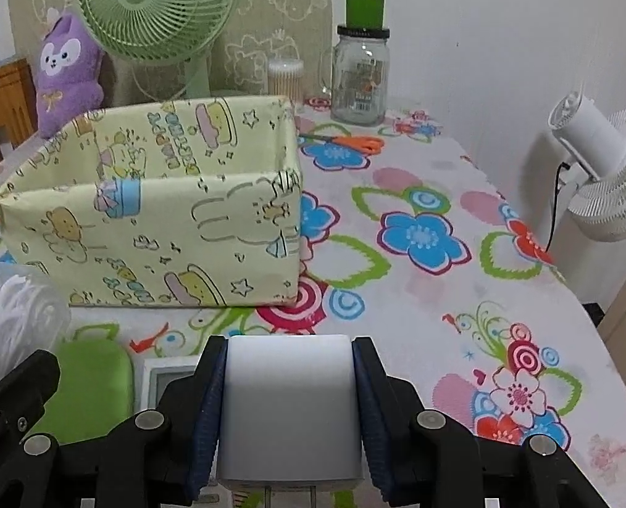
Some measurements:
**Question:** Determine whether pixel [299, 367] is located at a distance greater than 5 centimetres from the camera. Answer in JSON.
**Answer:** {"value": true}

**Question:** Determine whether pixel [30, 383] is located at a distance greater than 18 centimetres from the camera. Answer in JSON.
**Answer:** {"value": false}

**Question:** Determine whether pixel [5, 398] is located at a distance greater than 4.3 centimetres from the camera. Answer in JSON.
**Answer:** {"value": true}

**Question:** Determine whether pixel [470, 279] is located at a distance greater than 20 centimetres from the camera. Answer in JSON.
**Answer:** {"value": true}

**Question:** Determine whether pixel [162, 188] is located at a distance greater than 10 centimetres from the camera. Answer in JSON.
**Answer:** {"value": true}

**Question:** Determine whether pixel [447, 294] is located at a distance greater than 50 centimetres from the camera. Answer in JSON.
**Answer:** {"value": false}

